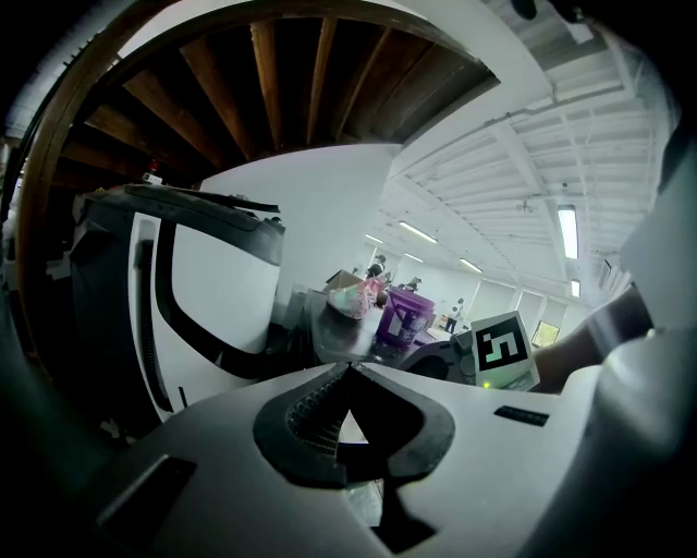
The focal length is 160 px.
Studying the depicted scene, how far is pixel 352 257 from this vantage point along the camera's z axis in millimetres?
1817

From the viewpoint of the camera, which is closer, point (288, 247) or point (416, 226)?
point (288, 247)

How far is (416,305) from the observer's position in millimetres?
475

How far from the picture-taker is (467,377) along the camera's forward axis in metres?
0.156

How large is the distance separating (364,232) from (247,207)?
1.444m

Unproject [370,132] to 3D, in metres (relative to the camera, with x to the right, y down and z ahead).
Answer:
(0.253, -1.565, 1.385)

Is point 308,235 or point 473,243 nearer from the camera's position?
point 308,235

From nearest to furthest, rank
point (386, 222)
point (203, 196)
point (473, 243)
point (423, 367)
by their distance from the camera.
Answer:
1. point (423, 367)
2. point (203, 196)
3. point (473, 243)
4. point (386, 222)

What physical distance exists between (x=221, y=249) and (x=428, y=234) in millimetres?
4749

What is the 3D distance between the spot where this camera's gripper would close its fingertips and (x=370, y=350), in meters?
0.329

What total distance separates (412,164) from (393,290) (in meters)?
1.907

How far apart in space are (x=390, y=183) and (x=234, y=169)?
2230mm

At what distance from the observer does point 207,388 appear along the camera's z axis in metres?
0.330

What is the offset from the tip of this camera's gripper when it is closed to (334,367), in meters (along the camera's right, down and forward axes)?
(-0.016, 0.004, -0.010)

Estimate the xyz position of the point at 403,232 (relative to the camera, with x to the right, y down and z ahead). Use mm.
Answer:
(1648, -1392, 4555)

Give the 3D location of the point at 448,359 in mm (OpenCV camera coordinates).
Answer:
(139, 108, 193)

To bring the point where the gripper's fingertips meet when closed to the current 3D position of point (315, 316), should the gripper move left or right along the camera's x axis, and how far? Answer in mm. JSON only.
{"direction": "left", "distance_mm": 105}

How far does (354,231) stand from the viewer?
68.41 inches

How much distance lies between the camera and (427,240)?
4.371 m

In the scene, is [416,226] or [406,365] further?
[416,226]

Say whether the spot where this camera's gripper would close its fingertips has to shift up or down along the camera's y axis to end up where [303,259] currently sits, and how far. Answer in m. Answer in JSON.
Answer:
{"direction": "up", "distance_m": 0.263}

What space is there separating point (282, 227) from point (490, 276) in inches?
256.88

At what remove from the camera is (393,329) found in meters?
0.503

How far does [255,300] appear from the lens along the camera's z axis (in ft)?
1.335

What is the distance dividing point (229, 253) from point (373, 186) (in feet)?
5.690

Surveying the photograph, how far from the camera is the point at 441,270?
5706 mm

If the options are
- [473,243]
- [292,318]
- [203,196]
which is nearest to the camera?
[203,196]
